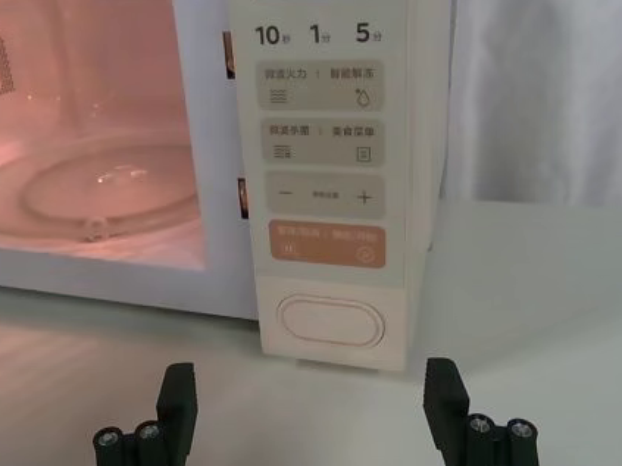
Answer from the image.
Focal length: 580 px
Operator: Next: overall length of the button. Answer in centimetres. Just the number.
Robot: 5.8
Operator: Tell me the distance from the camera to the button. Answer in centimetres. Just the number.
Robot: 30.6
